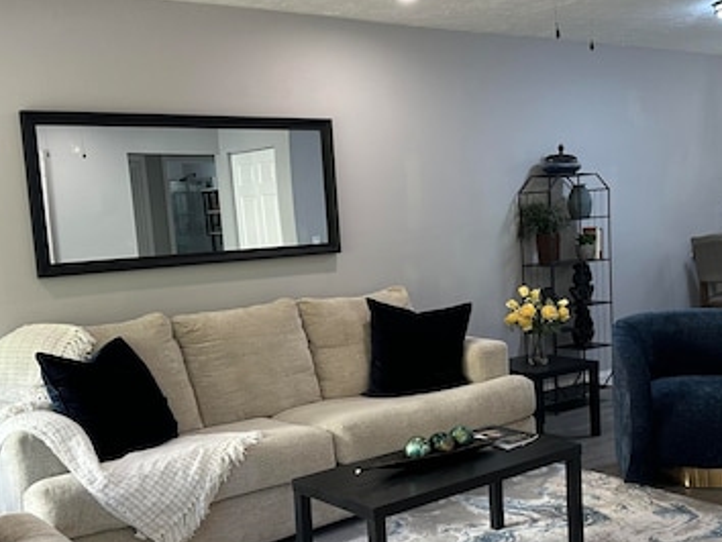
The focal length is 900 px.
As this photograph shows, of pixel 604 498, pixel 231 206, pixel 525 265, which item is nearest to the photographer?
pixel 604 498

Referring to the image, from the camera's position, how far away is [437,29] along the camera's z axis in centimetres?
547

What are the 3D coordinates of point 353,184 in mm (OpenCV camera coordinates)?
(-35, -488, 5143)

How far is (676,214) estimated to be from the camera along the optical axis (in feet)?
22.3

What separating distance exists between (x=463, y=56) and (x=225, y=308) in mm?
2226

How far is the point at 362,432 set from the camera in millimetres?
3915

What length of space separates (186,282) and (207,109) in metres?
0.88

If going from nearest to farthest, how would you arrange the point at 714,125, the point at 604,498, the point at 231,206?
the point at 604,498, the point at 231,206, the point at 714,125

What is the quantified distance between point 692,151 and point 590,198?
142 centimetres

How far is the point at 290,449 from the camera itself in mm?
3701

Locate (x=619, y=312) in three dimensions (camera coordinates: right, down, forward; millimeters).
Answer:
(1882, 304, 6415)

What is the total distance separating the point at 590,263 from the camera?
6.21 m

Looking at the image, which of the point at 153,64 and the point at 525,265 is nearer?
the point at 153,64

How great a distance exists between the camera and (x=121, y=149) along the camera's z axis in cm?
436

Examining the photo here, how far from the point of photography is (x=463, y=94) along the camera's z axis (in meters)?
5.62

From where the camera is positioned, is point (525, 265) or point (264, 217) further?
point (525, 265)

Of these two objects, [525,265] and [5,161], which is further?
[525,265]

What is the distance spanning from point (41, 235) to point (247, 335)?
103cm

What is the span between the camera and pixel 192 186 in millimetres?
4568

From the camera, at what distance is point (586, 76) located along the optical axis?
246 inches

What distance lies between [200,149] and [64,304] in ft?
3.32

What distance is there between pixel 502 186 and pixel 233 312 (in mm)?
2179

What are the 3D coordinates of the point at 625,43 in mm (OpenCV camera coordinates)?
(1868, -1603, 6318)
